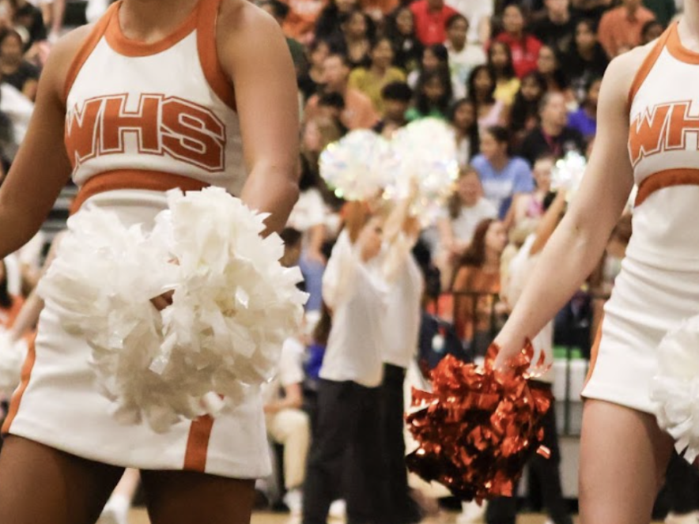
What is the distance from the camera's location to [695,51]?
3.29 meters

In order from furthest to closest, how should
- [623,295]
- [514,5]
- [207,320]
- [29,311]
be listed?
[514,5] → [29,311] → [623,295] → [207,320]

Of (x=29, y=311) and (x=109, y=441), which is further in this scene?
(x=29, y=311)

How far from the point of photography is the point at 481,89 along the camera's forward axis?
12884mm

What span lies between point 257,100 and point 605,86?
0.97 metres

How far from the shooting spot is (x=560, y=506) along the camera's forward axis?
9.07 metres

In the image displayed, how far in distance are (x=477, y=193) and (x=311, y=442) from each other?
8.27 feet

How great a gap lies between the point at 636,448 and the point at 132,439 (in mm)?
952

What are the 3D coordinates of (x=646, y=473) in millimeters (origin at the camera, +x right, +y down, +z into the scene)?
(503, 359, 3166)

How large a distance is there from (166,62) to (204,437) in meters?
0.55

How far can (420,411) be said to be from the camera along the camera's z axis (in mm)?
3141

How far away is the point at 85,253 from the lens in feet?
7.75

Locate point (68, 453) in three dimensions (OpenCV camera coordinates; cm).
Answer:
(-40, 27, 266)

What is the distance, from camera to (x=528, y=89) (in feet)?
42.5

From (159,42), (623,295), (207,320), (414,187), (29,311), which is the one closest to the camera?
(207,320)

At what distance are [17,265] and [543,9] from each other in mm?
6077

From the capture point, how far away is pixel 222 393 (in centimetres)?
236

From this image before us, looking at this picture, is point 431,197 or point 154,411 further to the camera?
point 431,197

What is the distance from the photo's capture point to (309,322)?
10.2m

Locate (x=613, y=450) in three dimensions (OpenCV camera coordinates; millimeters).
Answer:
(447, 320, 3168)

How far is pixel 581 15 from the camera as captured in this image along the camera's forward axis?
14913mm

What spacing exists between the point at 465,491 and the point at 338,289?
511 centimetres

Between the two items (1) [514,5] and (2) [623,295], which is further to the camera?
(1) [514,5]
